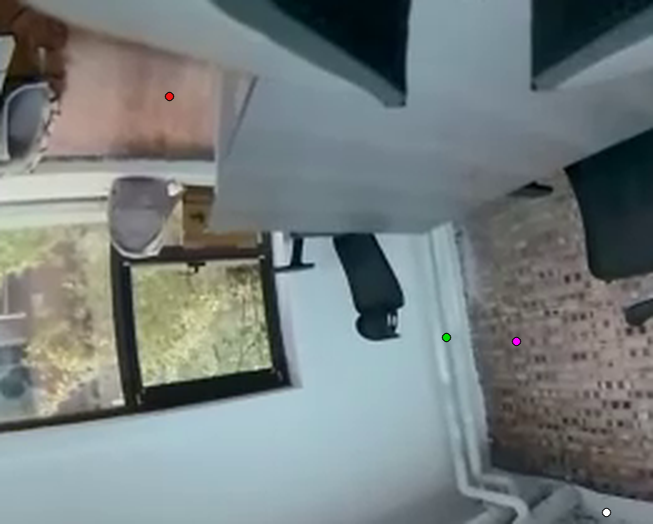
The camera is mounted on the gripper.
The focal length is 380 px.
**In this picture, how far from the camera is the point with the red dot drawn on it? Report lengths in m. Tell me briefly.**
1.65 m from the camera.

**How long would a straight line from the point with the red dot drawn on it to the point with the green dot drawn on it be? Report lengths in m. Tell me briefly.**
2.01 m

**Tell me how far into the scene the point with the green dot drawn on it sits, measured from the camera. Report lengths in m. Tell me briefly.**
Somewhere near 2.33 m.

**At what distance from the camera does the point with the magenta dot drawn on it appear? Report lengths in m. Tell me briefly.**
About 2.23 m from the camera.

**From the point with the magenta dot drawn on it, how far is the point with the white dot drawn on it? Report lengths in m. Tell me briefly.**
My estimate is 1.27 m.

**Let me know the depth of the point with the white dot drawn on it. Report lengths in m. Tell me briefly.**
I'd say 1.54 m.

